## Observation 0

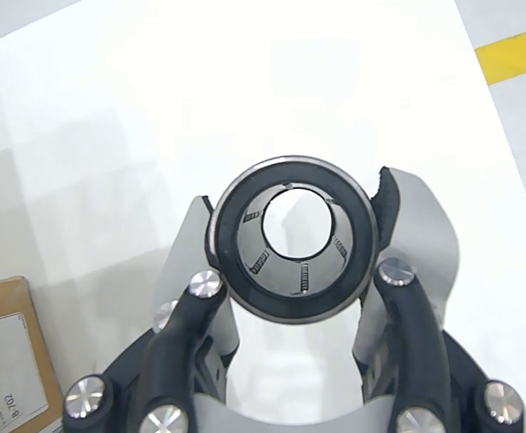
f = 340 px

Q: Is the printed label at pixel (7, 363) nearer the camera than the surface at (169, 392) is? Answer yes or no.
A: no
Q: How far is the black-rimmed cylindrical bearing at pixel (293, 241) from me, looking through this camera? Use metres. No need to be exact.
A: 0.25
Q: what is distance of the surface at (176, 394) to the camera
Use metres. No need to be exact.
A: 0.07
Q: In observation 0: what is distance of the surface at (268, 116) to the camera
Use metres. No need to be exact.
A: 0.25
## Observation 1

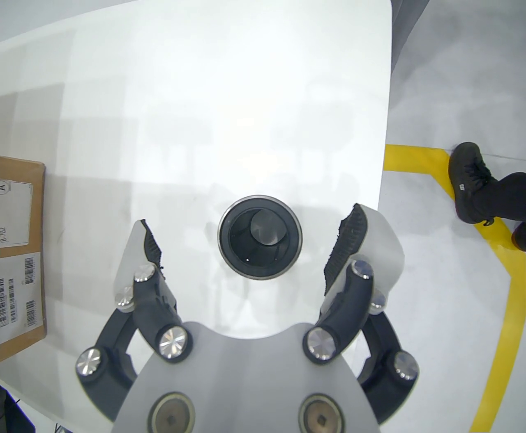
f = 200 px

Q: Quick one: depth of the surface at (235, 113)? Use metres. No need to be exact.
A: 0.19
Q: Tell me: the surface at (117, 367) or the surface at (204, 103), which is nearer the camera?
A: surface at (117, 367)
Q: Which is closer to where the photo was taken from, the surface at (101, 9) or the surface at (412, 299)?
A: surface at (101, 9)
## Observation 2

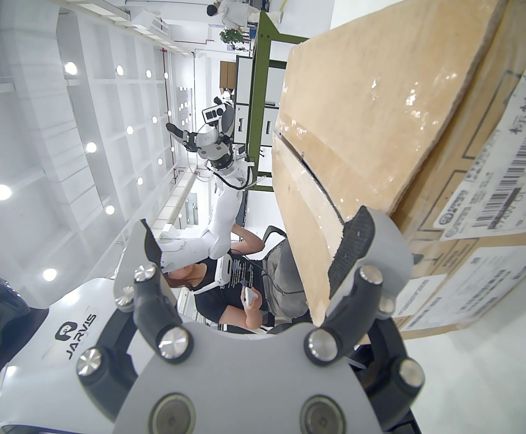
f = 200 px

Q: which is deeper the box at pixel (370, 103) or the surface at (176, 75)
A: surface at (176, 75)
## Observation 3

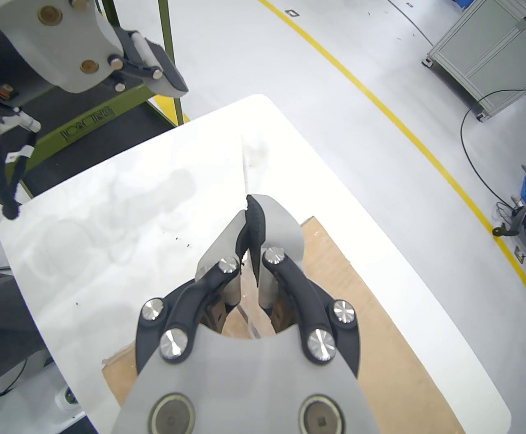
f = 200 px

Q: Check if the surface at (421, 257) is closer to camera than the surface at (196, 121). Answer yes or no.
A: no
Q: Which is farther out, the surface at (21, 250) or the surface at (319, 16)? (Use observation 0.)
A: surface at (21, 250)
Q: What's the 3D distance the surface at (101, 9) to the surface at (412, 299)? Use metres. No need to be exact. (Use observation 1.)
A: 1.10
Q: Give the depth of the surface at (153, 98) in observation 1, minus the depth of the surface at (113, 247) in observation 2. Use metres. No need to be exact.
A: -4.58
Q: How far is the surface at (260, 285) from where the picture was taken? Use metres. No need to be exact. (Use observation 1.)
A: 0.18
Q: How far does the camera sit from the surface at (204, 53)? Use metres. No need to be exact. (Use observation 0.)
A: 0.26
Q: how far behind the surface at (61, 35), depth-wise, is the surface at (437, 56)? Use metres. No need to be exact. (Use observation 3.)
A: 1.70
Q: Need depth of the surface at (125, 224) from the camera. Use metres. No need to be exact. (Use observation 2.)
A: 5.28
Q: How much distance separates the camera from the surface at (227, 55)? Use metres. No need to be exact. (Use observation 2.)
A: 5.86
